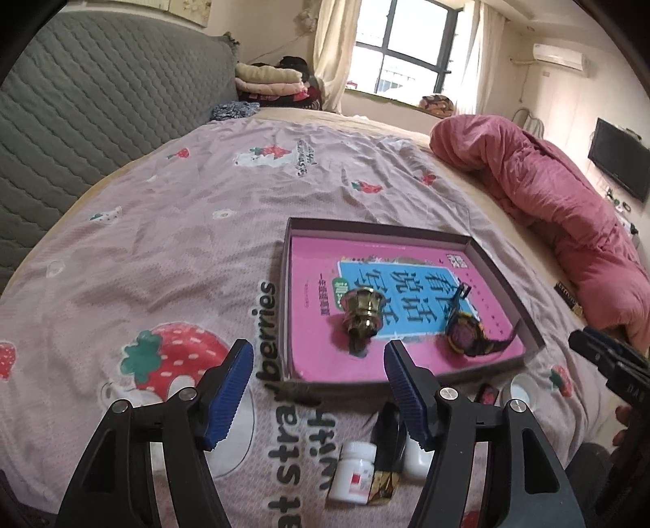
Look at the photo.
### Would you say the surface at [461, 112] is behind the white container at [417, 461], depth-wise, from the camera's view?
yes

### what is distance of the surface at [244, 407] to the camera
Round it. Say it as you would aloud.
seven inches

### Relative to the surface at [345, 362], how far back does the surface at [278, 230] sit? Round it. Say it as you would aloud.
five inches

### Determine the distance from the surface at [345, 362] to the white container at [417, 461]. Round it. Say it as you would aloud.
four inches

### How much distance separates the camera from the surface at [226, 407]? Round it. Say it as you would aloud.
three inches

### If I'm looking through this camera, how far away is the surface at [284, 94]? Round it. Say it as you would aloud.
fifty-six inches

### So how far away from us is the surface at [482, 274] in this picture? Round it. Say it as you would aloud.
thirteen inches

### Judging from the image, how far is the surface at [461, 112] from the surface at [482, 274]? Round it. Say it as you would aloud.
one hundred twenty-six inches

